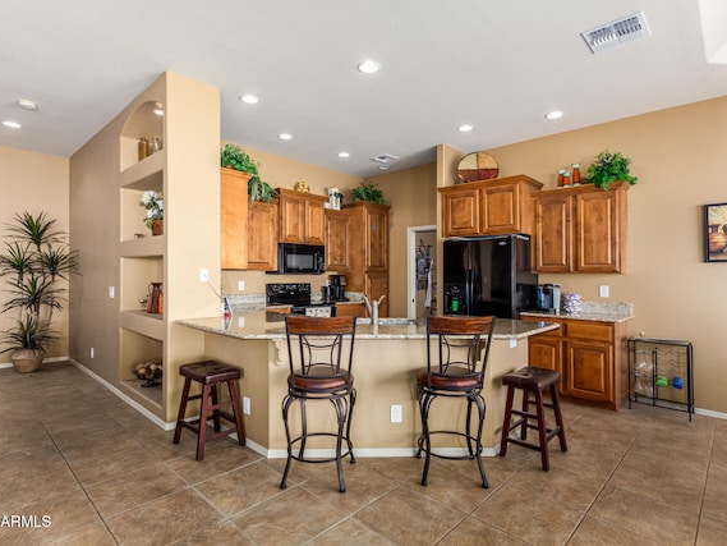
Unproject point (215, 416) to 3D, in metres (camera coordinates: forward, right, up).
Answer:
(3.38, -1.19, -1.15)

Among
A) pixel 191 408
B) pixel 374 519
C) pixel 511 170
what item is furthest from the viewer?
pixel 511 170

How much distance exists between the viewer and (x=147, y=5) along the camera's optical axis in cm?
262

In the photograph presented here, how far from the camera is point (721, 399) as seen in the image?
3.84 metres

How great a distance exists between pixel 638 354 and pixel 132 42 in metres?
5.27

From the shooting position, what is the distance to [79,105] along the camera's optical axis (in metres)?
4.13

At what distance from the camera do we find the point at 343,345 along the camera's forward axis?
3.05 meters

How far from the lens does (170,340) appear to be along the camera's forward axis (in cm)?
352

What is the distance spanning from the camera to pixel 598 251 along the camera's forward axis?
14.4 ft

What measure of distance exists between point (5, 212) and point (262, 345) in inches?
197

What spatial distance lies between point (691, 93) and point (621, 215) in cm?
120

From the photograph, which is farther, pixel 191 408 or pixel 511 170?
pixel 511 170

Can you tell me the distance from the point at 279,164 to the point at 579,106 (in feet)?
12.6

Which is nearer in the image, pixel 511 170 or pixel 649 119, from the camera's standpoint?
pixel 649 119

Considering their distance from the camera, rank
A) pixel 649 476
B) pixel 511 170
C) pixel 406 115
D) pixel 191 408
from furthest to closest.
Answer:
pixel 511 170, pixel 406 115, pixel 191 408, pixel 649 476

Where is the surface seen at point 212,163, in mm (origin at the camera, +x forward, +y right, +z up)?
(3734, -1334, 974)

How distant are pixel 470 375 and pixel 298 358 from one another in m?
1.21

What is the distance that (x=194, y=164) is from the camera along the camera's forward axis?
363cm

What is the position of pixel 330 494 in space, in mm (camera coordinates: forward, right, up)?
(2490, -196, -1310)

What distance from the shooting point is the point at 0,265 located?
5615 mm

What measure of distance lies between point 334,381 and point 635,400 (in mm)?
3435

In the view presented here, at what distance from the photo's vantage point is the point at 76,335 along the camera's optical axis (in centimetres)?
581

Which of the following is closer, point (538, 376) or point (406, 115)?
point (538, 376)
